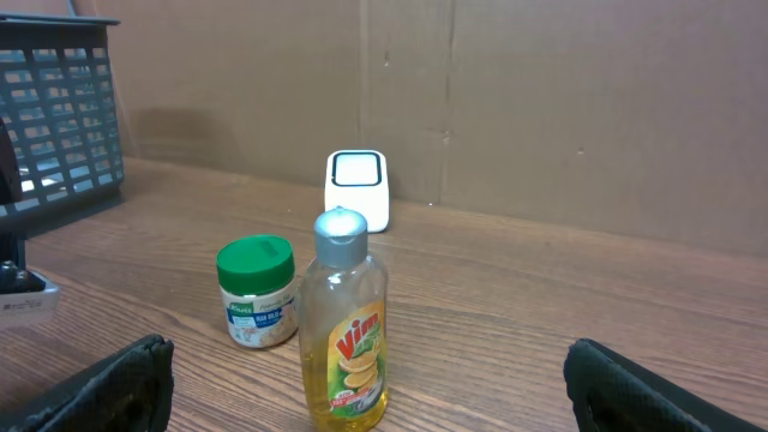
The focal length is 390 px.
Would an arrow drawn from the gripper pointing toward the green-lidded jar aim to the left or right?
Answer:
left
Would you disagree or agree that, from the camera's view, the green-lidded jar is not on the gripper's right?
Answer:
agree
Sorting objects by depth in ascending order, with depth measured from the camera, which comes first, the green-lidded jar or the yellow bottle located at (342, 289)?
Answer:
the yellow bottle
